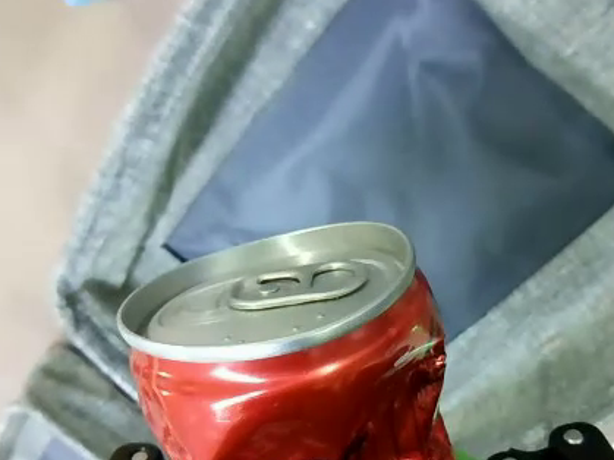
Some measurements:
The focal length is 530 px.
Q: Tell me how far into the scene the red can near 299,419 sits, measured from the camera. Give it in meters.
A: 0.098
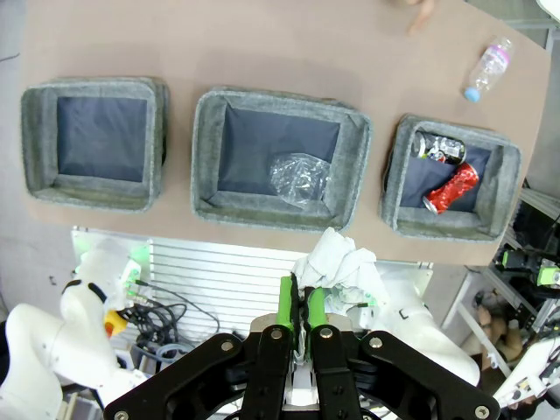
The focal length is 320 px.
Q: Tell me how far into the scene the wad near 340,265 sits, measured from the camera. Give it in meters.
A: 0.148
